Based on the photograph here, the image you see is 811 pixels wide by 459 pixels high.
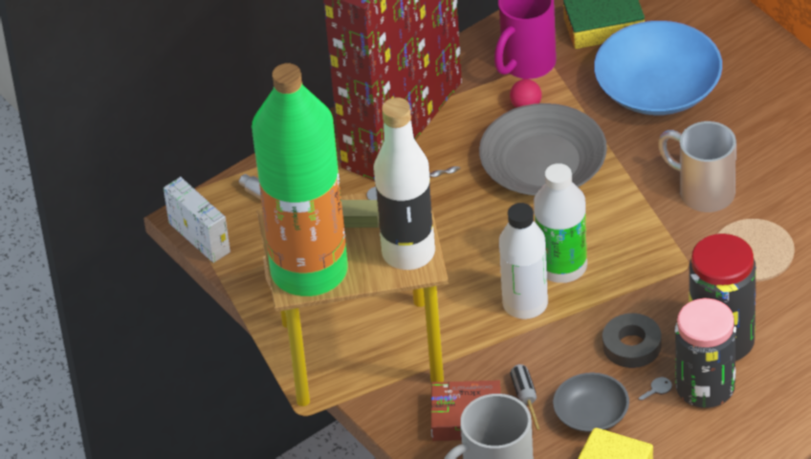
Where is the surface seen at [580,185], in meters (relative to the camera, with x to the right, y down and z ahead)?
(0.212, -0.054, 4.489)

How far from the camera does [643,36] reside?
4.65 m

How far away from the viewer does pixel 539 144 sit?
456.6 centimetres

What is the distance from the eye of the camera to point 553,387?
4.31 m

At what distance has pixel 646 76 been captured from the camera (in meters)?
4.64

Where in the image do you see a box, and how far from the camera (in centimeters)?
(197,220), 443.9 centimeters

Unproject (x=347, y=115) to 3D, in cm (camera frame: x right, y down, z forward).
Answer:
(-7.0, -13.8, 448.2)

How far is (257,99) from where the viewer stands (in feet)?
16.22

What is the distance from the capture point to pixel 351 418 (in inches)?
169.06

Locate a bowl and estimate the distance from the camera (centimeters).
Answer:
(591, 402), 428.4 centimeters

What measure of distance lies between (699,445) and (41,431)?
1.55 metres

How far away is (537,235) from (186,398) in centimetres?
106.1

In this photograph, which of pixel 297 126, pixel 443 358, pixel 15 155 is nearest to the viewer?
pixel 297 126

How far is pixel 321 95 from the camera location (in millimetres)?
5024

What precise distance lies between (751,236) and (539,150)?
11.57 inches

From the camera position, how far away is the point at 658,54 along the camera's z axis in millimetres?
4652

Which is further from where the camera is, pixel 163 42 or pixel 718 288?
pixel 163 42

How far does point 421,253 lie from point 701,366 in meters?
0.34

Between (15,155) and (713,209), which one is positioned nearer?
(713,209)
